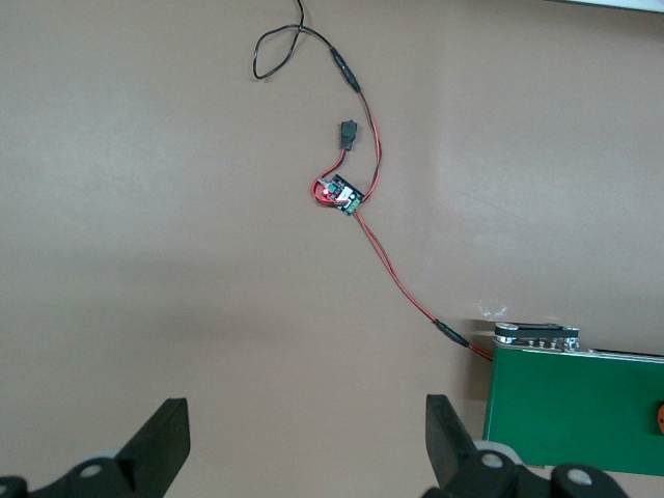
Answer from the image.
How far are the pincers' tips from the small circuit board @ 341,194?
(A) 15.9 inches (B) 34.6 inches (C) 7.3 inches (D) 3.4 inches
A

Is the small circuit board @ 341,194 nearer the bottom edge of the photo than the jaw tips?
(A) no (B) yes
A

